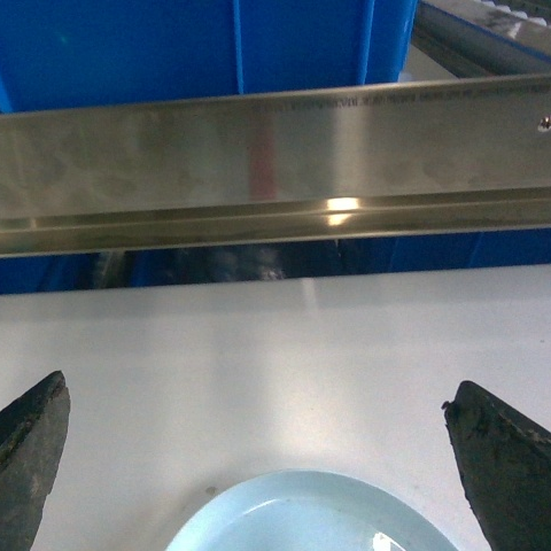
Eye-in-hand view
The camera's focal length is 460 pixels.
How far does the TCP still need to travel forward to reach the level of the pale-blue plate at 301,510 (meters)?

0.086 meters.

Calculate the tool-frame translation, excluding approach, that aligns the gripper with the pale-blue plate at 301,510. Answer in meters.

0.038 meters right, 0.176 meters down.

